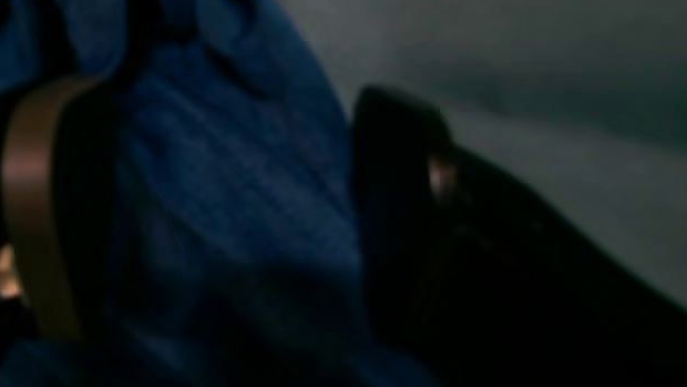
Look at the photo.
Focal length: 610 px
<question>Depth of the point at <604, 103> from the viewer?
A: 9.7 cm B: 20.2 cm</question>
<answer>A: 9.7 cm</answer>
<question>Tell me how far into the scene the point at <501, 40> sits, measured from the camera.
A: 7.1 cm B: 14.8 cm C: 10.2 cm D: 21.4 cm</question>
<answer>C: 10.2 cm</answer>
<question>How far is the point at <379, 8> from where the picture was taken?
A: 16.7 cm B: 11.3 cm</question>
<answer>B: 11.3 cm</answer>
<question>What depth does the camera see the point at <508, 90> at?
A: 14.6 cm B: 10.4 cm C: 7.4 cm</question>
<answer>B: 10.4 cm</answer>
<question>Guess how far the point at <489, 110> is from the lens.
A: 10.8 cm B: 5.0 cm</question>
<answer>A: 10.8 cm</answer>
<question>what depth is the point at <410, 75> at
A: 40.9 cm B: 11.4 cm C: 21.6 cm D: 77.6 cm</question>
<answer>B: 11.4 cm</answer>
